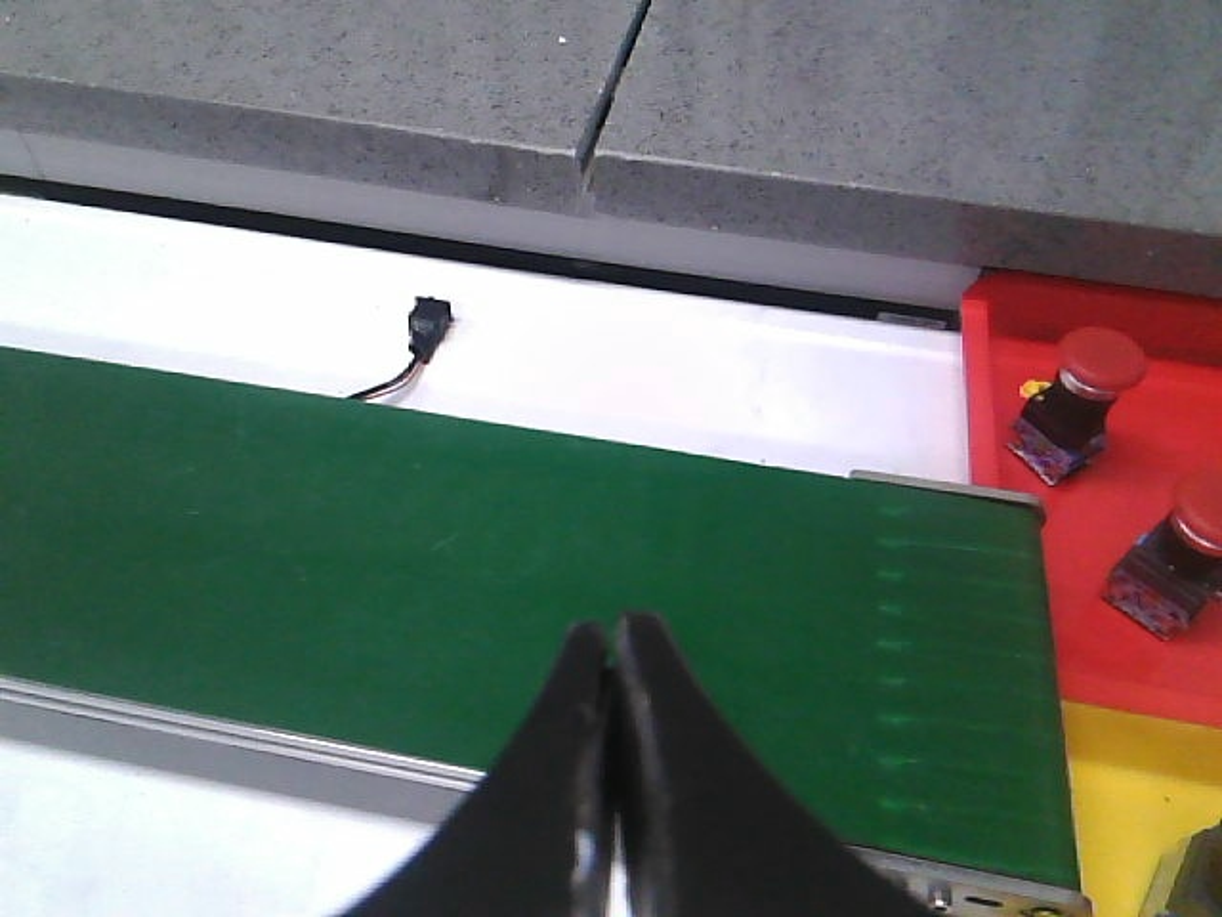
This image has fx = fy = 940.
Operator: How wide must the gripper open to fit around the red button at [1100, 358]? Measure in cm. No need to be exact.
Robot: 4 centimetres
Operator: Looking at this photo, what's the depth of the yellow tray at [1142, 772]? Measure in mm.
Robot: 383 millimetres
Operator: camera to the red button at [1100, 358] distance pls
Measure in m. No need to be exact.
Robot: 0.43 metres
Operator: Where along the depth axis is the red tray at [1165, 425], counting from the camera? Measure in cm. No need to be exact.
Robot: 50 centimetres
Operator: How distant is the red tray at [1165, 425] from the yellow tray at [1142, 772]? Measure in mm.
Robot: 203 millimetres
